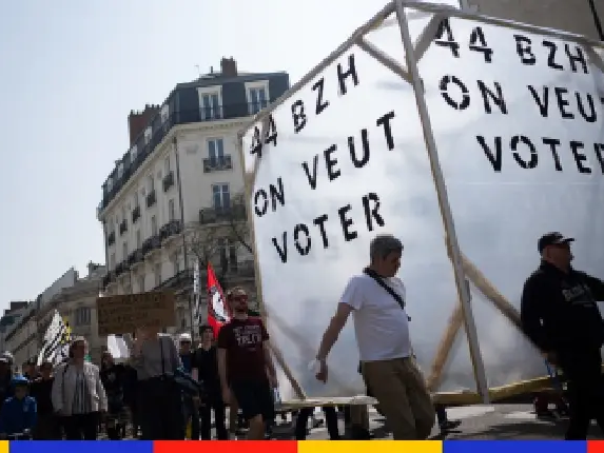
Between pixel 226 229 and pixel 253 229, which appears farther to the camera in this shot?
pixel 226 229

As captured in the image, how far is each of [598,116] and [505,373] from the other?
2.18m

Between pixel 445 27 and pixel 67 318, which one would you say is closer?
pixel 445 27

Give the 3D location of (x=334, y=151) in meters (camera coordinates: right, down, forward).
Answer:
(0.24, -0.55, 4.44)

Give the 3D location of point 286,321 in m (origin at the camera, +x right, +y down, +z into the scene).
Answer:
(-0.13, 0.79, 5.06)

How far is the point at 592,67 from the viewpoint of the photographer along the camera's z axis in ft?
15.5

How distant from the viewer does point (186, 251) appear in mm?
37464

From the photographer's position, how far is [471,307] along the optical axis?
349cm

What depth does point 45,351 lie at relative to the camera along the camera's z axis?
1467 centimetres

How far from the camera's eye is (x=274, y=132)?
17.1ft

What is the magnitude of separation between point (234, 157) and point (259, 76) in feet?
19.8

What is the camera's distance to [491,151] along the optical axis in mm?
3802

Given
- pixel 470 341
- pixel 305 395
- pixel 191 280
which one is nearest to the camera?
pixel 470 341

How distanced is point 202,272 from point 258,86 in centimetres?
1275

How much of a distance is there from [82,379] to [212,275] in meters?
4.85

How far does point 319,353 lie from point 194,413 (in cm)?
442

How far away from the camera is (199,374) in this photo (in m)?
8.14

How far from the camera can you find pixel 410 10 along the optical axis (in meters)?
3.98

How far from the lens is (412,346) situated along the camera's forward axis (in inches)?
151

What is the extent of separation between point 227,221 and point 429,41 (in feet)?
110

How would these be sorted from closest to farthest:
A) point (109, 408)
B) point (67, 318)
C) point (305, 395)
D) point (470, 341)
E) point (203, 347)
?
point (470, 341)
point (305, 395)
point (203, 347)
point (109, 408)
point (67, 318)

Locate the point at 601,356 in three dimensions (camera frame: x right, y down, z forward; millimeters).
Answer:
(1843, 801, 3793)

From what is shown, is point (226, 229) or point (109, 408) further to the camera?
point (226, 229)
